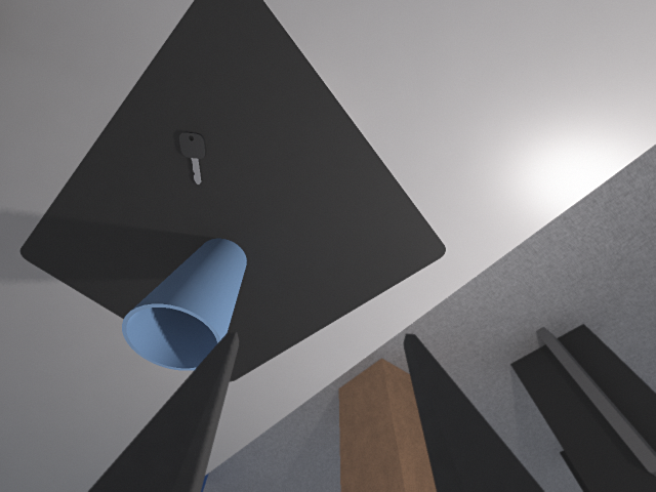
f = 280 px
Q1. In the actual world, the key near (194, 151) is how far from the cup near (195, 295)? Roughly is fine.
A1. 121 millimeters

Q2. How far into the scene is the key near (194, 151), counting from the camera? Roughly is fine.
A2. 233 millimeters

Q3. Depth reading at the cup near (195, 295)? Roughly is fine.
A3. 199 millimeters

